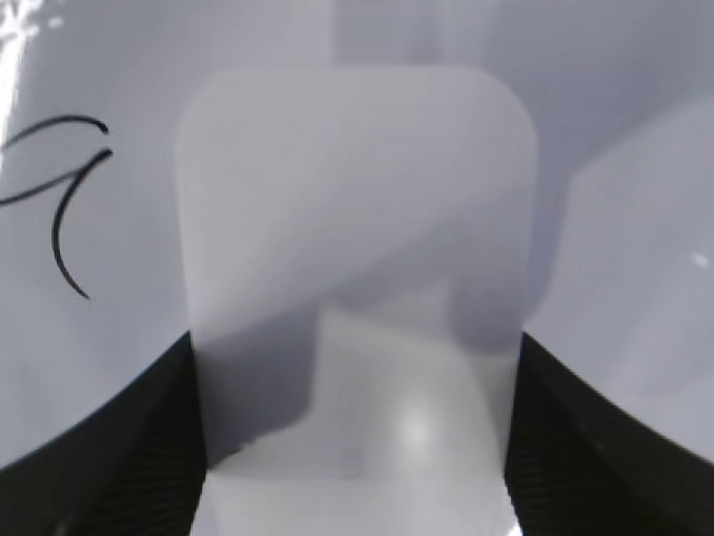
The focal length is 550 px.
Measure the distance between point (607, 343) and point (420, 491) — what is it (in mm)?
103

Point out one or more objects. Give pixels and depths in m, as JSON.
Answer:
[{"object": "eraser", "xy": [357, 223], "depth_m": 0.094}]

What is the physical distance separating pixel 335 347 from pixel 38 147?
0.434 ft

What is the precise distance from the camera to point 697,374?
0.607 ft

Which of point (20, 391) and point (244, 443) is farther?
point (20, 391)

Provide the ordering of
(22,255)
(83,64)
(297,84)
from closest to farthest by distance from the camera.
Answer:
(297,84)
(83,64)
(22,255)

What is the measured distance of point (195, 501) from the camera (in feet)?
0.33

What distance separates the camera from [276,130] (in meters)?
0.09

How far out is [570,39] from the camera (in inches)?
5.99

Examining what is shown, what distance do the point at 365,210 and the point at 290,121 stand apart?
1.9cm

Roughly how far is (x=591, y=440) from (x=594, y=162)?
108 mm

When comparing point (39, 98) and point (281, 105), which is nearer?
point (281, 105)

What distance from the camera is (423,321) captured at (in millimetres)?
99

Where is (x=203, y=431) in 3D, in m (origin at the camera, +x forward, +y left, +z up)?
(0.105, 0.030, -0.035)

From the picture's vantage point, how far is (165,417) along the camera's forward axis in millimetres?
87

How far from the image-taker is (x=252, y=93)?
0.295ft

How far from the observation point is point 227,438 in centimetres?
10.8

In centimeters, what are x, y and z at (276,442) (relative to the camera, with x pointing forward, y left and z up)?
(10.8, 1.6, -3.8)
